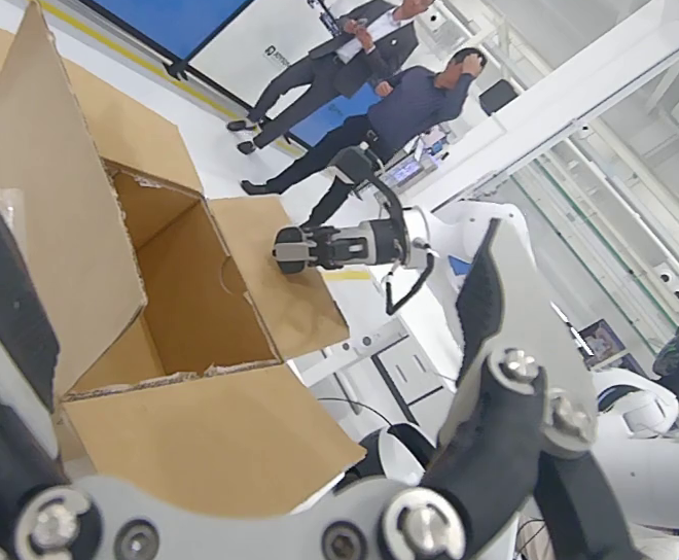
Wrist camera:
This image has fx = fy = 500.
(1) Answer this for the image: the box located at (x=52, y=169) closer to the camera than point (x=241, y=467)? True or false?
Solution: True
